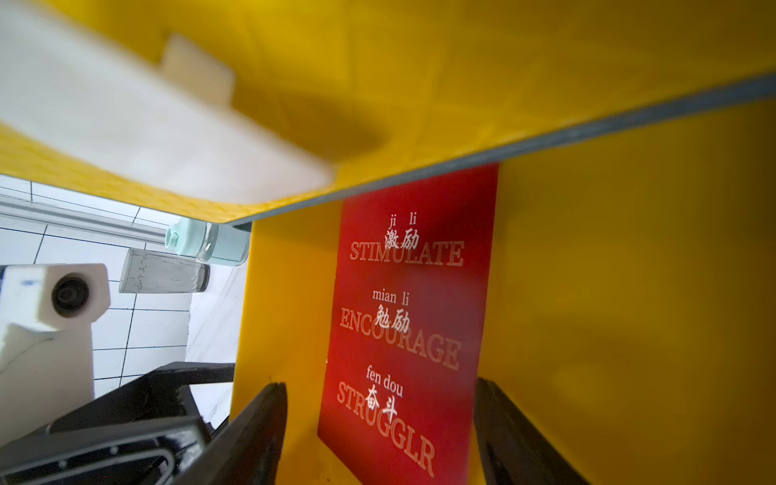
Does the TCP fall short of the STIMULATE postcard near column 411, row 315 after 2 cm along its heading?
Yes.
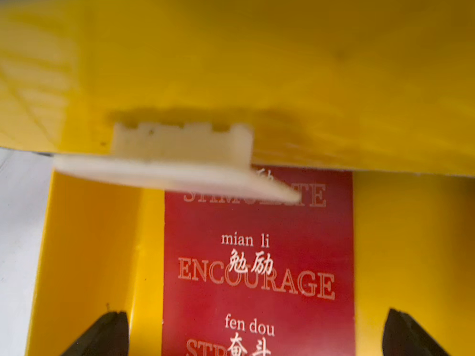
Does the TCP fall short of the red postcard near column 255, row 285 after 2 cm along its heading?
Yes.
